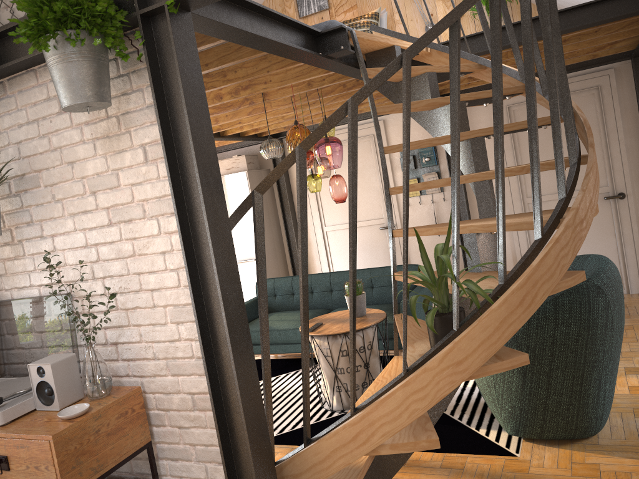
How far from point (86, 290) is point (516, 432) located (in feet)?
7.99

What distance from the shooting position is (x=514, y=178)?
238 inches

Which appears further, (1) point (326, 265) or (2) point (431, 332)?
(1) point (326, 265)

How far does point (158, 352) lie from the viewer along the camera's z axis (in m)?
2.24

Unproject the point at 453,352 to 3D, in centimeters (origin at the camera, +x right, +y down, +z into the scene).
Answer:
(48, 49, 199)

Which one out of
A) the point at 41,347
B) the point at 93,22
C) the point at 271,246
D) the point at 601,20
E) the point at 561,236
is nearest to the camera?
the point at 93,22

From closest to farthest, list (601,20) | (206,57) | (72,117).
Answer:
(72,117) < (206,57) < (601,20)

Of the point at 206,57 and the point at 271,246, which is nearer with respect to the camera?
the point at 206,57

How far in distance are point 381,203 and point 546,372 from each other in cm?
394

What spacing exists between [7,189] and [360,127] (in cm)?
472

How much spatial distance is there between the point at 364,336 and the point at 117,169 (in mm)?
2305

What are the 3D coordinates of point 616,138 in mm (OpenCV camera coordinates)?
(3006, -781, 5590)

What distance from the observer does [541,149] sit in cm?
591

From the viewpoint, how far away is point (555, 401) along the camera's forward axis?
2.98 meters

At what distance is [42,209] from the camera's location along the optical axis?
243 centimetres

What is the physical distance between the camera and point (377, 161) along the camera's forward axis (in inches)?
262

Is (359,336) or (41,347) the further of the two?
(359,336)

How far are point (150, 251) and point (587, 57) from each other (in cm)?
466

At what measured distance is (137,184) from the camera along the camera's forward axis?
2183 mm

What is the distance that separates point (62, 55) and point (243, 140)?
182 inches

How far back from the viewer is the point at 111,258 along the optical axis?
2.29m

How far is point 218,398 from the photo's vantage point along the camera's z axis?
2.06m

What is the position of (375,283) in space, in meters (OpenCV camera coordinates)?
(0.54, 0.65, 5.33)
